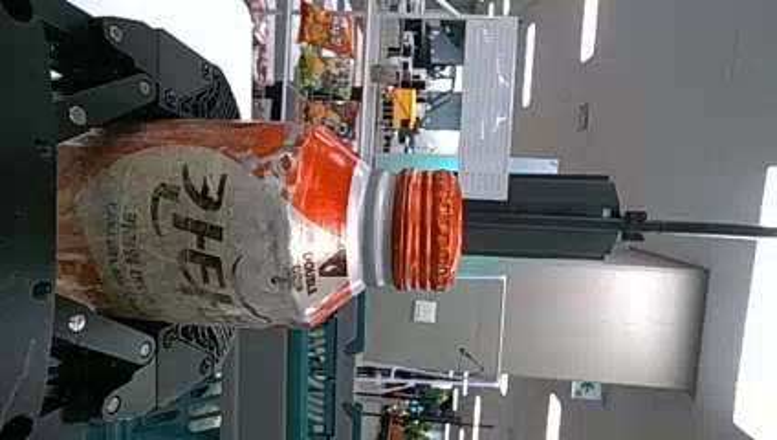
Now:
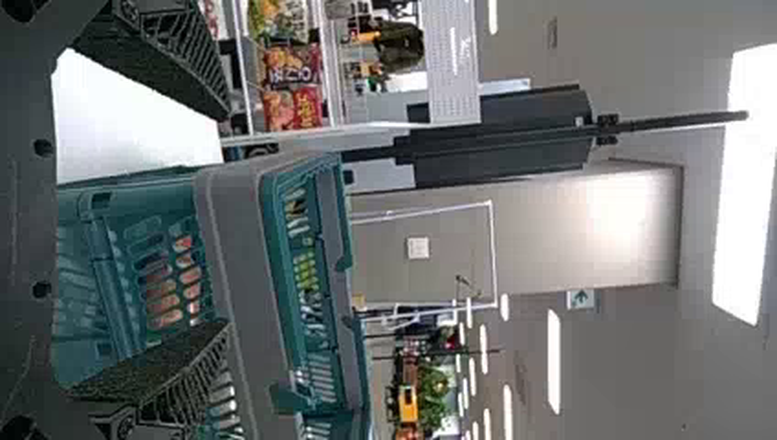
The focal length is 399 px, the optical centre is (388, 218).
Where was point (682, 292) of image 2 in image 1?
[699, 402]
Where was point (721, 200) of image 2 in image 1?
[748, 314]
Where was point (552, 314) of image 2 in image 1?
[554, 399]
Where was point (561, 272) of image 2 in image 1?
[569, 361]
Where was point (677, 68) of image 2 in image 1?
[708, 171]
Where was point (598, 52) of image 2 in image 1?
[628, 142]
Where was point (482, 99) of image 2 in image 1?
[511, 177]
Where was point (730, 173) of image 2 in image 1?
[759, 287]
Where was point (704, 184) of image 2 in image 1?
[730, 293]
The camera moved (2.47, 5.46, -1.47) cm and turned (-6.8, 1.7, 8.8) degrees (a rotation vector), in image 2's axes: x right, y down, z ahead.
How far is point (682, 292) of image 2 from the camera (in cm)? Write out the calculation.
Match in image 1: (699, 402)
Lens distortion: small
Without the rotation = (699, 402) rotated by (6.8, -1.7, -8.8) degrees = (688, 299)
Shift in y = 299 - 292 = 7 px, too small to triangulate
Estimated depth: about 235.4 cm
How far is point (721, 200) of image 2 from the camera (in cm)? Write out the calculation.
Match in image 1: (748, 314)
Lens distortion: small
Without the rotation = (748, 314) rotated by (6.8, -1.7, -8.8) degrees = (729, 211)
Shift in y = 211 - 200 = 11 px
Pixels from centre = 211 - 218 = -7 px
Depth = (focal length * move down - pixels from centre * move ahead) / shift = (399 * 5.46 - (-7) * (-1.47)) / 11 = (2178.54 - 10.29) / 11 = 2168.25 / 11 = 197.1 cm
